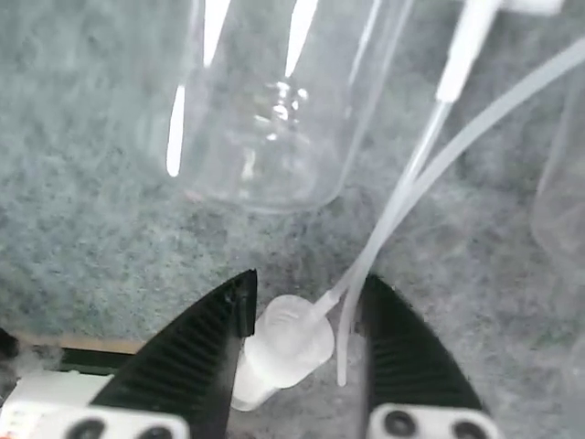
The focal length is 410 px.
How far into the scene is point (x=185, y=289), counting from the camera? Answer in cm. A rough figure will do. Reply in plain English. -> Point (x=185, y=289) appears at a camera distance of 13 cm.
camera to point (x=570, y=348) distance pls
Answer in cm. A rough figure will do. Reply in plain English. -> Measured from the camera, point (x=570, y=348) is 13 cm away.
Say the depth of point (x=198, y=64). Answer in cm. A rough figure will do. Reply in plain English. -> The estimated depth of point (x=198, y=64) from the camera is 9 cm.
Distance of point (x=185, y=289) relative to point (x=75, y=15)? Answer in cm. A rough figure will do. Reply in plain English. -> A straight line from point (x=75, y=15) to point (x=185, y=289) would be 8 cm long.
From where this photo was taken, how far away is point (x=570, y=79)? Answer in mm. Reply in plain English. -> The z-distance from the camera to point (x=570, y=79) is 87 mm.
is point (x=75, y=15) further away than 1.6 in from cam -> Yes.
